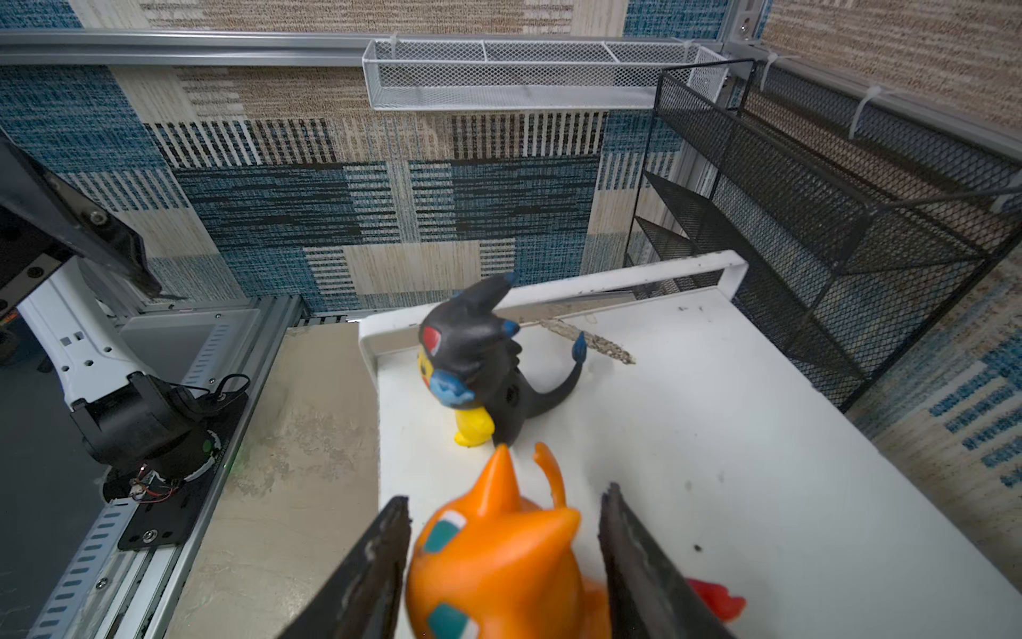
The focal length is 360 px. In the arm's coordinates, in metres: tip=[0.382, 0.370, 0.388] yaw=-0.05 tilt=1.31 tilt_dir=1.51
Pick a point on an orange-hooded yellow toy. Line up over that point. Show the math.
Orange-hooded yellow toy: at (498, 582)
Going straight down, the gripper lands at: (501, 520)
Error right in the picture ≈ -0.001 m
Error up in the picture ≈ -0.019 m
Picture right, in the arm's axes = (cos(yaw), sin(yaw)) = (cos(-0.05), sin(-0.05)) = (0.999, -0.050)
Picture up, in the arm's axes = (-sin(yaw), cos(yaw)) = (0.050, 0.999)
Move = error right * picture right + error up * picture up = -0.001 * (0.999, -0.050) + (-0.019) * (0.050, 0.999) = (-0.002, -0.019) m
New position = tip + move = (0.382, 0.370) + (-0.002, -0.019) = (0.380, 0.351) m
Distance to move = sqrt((-0.002)^2 + (-0.019)^2) = 0.019 m
Lined up before the move (within 0.02 m)? 0.019 < 0.02, so yes
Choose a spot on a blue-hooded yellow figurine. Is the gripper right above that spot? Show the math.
Blue-hooded yellow figurine: at (470, 351)
Going straight down, the gripper lands at: (501, 520)
Error right in the picture ≈ -0.010 m
Error up in the picture ≈ 0.037 m
Picture right, in the arm's axes = (cos(yaw), sin(yaw)) = (cos(-0.05), sin(-0.05)) = (0.999, -0.050)
Picture up, in the arm's axes = (-sin(yaw), cos(yaw)) = (0.050, 0.999)
Move = error right * picture right + error up * picture up = -0.010 * (0.999, -0.050) + 0.037 * (0.050, 0.999) = (-0.008, 0.037) m
New position = tip + move = (0.382, 0.370) + (-0.008, 0.037) = (0.374, 0.407) m
Distance to move = sqrt((-0.008)^2 + 0.037^2) = 0.038 m
Lined up (within 0.02 m)? 0.038 >= 0.02, so no
